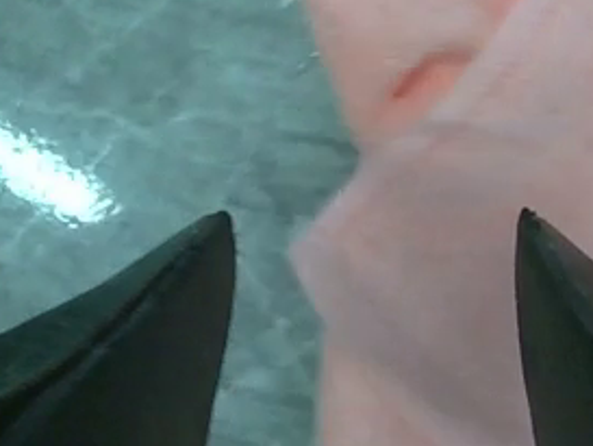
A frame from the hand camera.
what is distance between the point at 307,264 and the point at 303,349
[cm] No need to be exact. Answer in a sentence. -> In the real scene, the point at 307,264 and the point at 303,349 are separated by 3 cm, point to point.
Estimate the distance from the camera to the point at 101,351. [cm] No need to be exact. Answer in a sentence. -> Relative to the camera, the point at 101,351 sits at a depth of 9 cm.
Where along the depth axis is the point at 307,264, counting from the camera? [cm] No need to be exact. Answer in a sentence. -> The point at 307,264 has a depth from the camera of 24 cm.
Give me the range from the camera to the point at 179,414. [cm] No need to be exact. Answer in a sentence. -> The estimated depth of the point at 179,414 from the camera is 12 cm.
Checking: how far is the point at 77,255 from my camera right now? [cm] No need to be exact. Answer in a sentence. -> The distance between the lens and the point at 77,255 is 24 cm.
